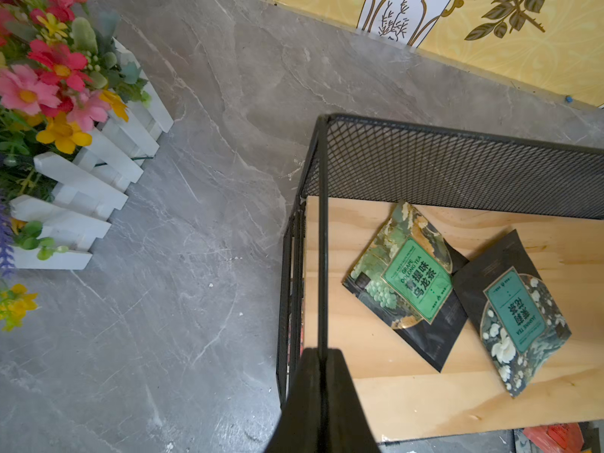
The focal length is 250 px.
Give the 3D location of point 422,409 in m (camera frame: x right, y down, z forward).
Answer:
(0.079, 0.112, 0.163)

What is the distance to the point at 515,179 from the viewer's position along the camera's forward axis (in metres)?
0.159

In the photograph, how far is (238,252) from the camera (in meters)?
0.337

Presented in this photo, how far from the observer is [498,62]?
46.2 centimetres

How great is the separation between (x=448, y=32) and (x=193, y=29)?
0.429m

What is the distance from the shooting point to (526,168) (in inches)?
5.79

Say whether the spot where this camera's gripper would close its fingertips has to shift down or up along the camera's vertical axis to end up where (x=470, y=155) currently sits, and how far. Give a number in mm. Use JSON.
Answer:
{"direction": "up", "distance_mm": 86}

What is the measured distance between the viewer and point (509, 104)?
45.8 cm

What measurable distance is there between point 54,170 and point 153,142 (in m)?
0.124

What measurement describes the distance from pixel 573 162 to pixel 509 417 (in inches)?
6.47

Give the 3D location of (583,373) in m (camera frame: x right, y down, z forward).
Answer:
(0.217, 0.106, 0.184)

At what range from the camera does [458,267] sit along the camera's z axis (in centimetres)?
18.5

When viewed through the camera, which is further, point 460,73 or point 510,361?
point 460,73

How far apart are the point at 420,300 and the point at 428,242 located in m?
0.040

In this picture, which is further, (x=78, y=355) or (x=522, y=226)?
(x=78, y=355)

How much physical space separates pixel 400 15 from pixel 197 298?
1.719 ft

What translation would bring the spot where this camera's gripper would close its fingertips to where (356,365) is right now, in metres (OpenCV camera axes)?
(0.030, 0.035, 0.067)

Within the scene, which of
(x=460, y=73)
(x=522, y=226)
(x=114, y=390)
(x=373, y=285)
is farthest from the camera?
(x=460, y=73)

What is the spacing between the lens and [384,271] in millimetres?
174

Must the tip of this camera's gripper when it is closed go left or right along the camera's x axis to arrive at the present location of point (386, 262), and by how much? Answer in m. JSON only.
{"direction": "right", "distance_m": 0.054}

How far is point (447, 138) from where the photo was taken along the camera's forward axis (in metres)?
0.125

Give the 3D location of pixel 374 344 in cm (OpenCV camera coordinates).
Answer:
(4.9, 7.3, 16.7)

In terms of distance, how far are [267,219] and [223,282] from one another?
9.4 centimetres

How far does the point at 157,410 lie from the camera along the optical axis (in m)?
0.295

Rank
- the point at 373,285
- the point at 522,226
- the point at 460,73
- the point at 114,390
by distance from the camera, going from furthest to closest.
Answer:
the point at 460,73
the point at 114,390
the point at 522,226
the point at 373,285

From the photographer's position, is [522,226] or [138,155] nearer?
[522,226]

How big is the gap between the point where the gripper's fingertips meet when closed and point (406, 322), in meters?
0.101
